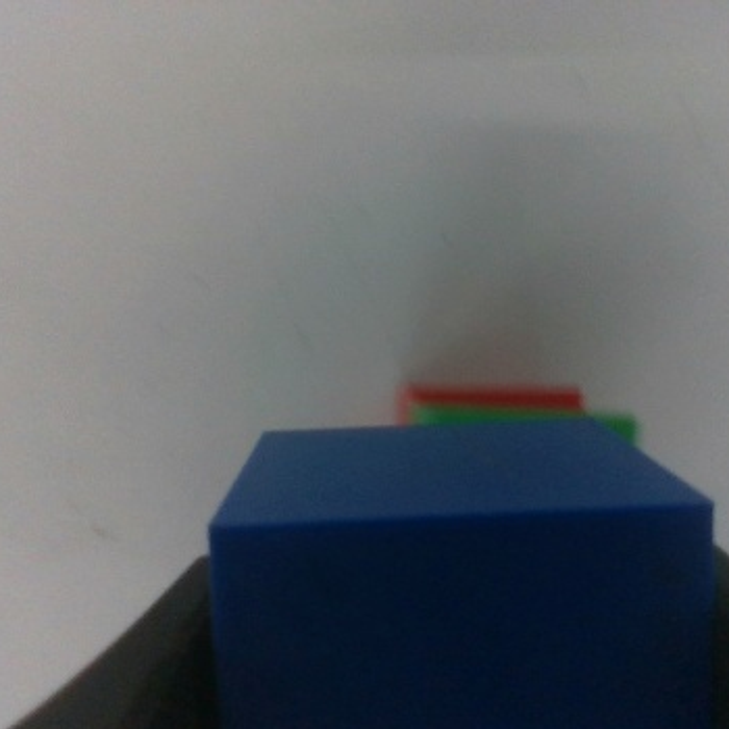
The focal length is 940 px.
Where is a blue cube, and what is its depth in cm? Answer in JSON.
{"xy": [461, 565], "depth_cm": 9.9}
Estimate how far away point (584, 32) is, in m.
0.303
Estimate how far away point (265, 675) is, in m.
0.097
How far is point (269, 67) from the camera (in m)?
0.293
